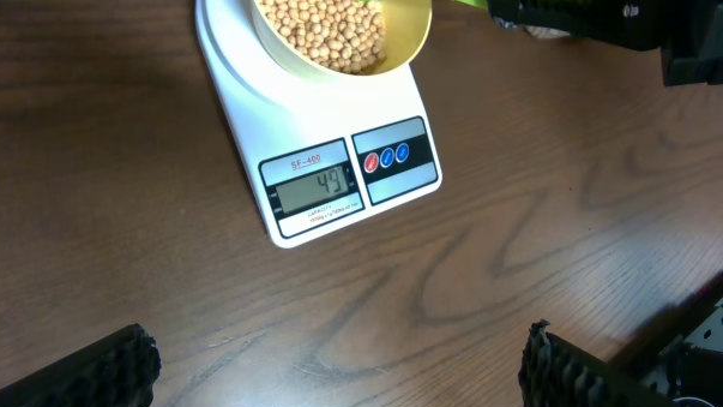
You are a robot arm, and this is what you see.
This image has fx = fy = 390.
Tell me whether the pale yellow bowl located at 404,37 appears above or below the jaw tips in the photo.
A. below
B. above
B
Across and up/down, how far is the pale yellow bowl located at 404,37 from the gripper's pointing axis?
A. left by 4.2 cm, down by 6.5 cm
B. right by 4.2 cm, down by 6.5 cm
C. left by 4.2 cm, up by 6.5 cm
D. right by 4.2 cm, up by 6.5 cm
D
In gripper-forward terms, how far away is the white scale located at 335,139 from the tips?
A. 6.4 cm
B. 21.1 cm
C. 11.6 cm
B
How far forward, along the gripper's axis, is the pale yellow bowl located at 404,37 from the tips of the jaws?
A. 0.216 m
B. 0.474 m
A
